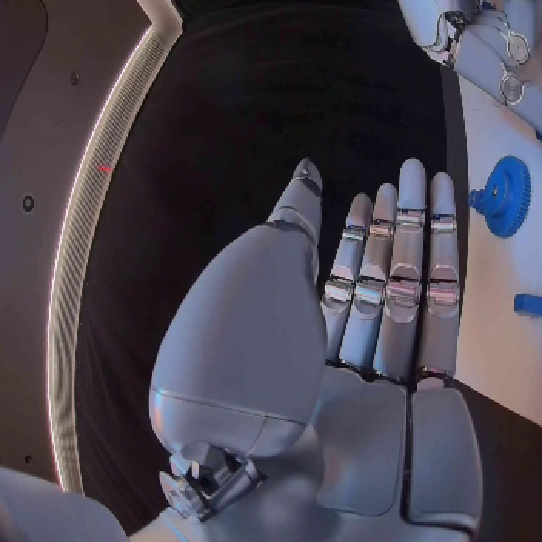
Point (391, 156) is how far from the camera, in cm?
About 47.7cm

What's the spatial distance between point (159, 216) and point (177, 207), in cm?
About 11.3cm

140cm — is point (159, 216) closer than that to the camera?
Yes

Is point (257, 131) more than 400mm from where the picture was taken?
Yes

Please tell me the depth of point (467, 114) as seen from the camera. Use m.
About 0.177m

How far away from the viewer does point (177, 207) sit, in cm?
About 75.9cm

